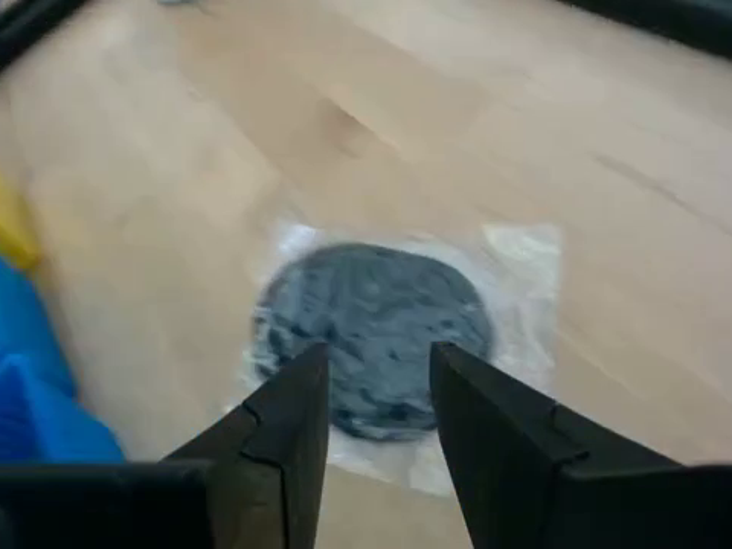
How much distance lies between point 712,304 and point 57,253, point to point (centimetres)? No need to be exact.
32 cm

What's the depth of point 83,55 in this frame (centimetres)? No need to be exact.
41 cm

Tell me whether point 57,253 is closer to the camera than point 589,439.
no

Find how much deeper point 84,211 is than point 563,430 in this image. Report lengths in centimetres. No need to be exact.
23 cm

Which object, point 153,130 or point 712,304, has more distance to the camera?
point 153,130

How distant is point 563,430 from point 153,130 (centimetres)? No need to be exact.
32 cm

